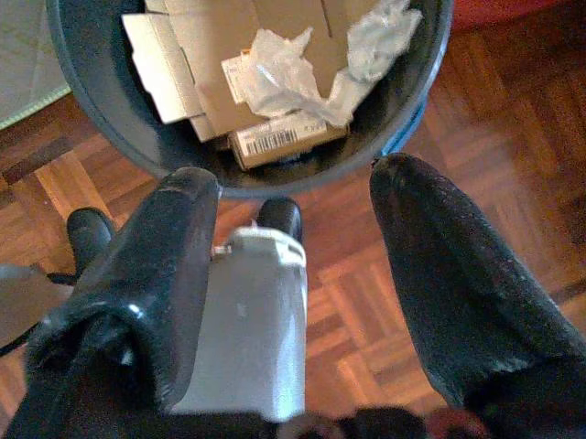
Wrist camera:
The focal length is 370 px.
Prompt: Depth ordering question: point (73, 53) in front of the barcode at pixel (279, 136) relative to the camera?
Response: yes

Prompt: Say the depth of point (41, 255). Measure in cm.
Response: 58.2

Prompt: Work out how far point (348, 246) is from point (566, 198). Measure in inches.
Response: 13.2

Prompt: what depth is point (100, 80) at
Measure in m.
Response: 0.268

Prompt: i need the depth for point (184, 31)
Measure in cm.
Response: 32.1

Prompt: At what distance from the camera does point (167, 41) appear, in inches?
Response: 12.4

